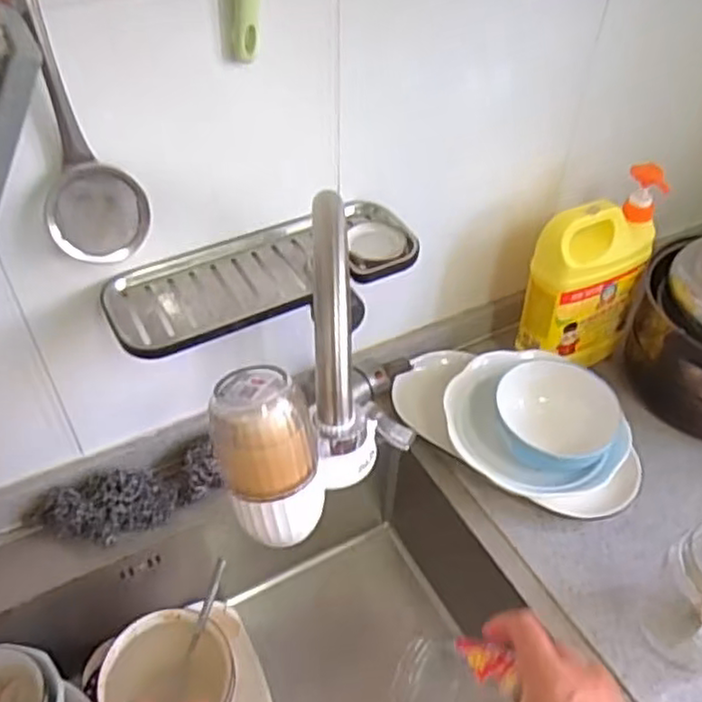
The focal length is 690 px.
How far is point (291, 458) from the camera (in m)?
0.39
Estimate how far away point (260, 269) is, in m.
0.59
